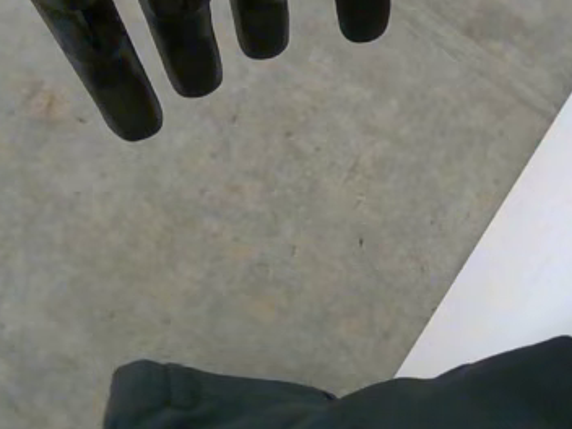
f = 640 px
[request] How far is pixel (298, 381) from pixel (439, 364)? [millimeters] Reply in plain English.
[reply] The segment joining pixel (298, 381) and pixel (439, 364) has a length of 161 millimetres.
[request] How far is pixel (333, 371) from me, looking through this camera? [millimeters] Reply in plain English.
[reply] From the lens, pixel (333, 371) is about 626 millimetres away.
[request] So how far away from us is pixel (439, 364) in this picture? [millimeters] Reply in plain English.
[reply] Pixel (439, 364) lies at roughly 524 millimetres from the camera.
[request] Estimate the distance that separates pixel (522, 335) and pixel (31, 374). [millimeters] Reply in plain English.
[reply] The segment joining pixel (522, 335) and pixel (31, 374) has a length of 459 millimetres.
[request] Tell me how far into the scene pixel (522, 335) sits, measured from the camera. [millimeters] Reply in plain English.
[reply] Pixel (522, 335) has a depth from the camera of 406 millimetres.
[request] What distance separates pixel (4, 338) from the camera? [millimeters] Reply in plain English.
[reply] The camera sees pixel (4, 338) at a depth of 626 millimetres.
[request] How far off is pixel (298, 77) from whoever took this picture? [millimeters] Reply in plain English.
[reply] The scene depth at pixel (298, 77) is 607 millimetres.
